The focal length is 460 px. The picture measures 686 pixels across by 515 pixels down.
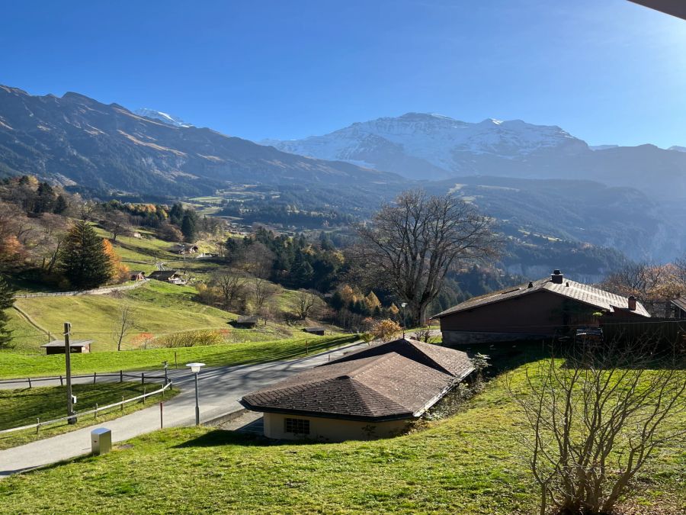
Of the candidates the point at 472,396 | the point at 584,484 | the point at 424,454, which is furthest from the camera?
the point at 472,396

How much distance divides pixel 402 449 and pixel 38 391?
28085 mm

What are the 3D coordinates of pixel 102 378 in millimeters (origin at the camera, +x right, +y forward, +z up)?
(-17743, 34031, -8886)

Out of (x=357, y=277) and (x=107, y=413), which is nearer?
(x=107, y=413)

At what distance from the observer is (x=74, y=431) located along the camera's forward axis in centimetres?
2222

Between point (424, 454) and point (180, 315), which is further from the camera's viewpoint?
point (180, 315)

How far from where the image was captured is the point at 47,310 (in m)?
60.2

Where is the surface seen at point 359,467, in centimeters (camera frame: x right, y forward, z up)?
(42, 1188, -540)

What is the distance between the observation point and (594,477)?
7.10m

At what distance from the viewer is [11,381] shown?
107ft

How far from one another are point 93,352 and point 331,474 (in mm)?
43904

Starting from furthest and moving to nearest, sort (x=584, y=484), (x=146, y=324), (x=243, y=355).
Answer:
1. (x=146, y=324)
2. (x=243, y=355)
3. (x=584, y=484)

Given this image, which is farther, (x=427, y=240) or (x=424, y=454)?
(x=427, y=240)

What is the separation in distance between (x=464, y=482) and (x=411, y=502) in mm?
1431

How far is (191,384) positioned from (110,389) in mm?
5185

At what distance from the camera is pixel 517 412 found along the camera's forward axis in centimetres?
1570

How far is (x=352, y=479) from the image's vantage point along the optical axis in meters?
11.0

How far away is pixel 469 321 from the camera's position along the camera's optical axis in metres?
33.1

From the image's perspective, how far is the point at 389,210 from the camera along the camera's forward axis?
45031mm

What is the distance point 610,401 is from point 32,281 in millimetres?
80799

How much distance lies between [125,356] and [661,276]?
237 ft

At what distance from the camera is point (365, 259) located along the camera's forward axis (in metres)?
44.9

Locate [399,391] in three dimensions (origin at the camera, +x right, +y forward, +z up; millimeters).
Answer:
(2245, 18234, -5273)
